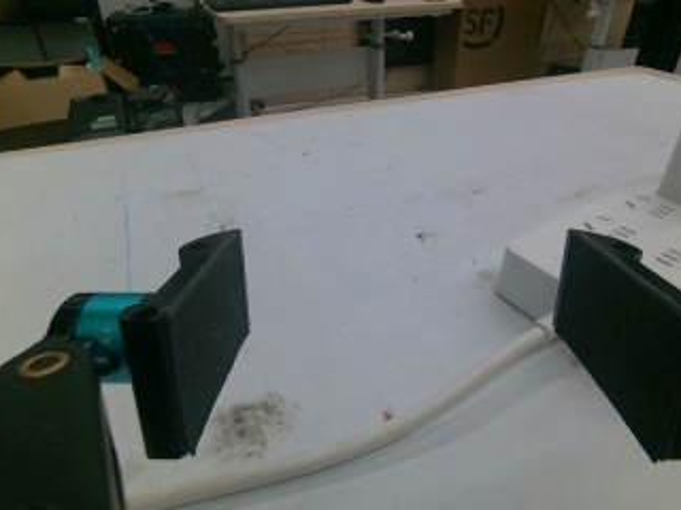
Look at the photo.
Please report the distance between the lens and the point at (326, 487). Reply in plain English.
In camera coordinates, the point at (326, 487) has a depth of 16.1cm.
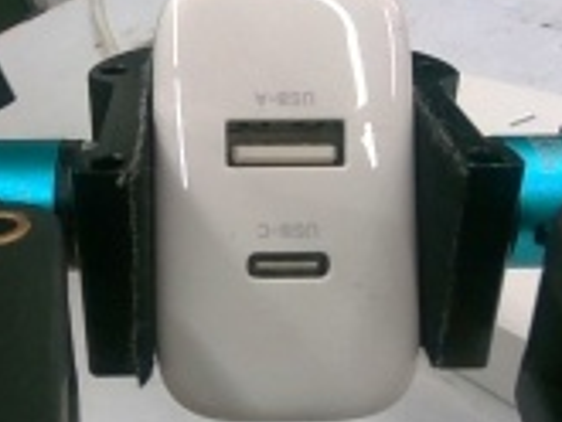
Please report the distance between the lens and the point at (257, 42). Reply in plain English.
In camera coordinates, the point at (257, 42) has a depth of 9.8cm.
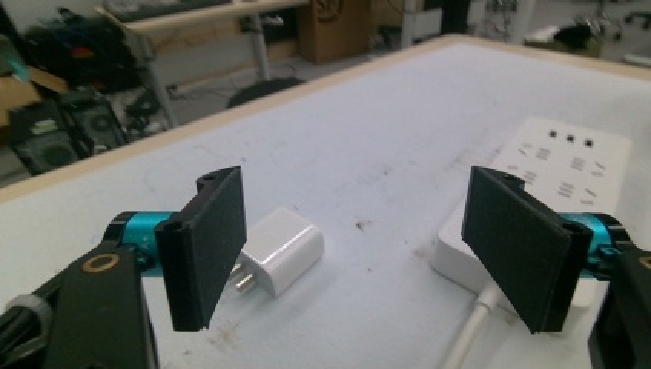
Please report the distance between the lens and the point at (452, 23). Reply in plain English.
In camera coordinates, the point at (452, 23) has a depth of 140.4cm.
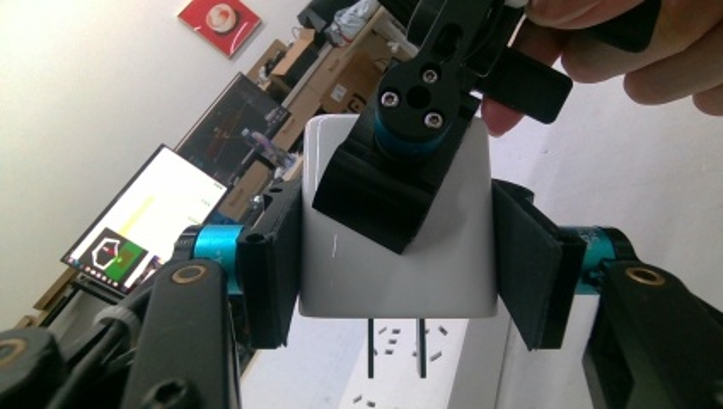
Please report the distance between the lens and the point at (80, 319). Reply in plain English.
In camera coordinates, the point at (80, 319) has a depth of 234.2cm.
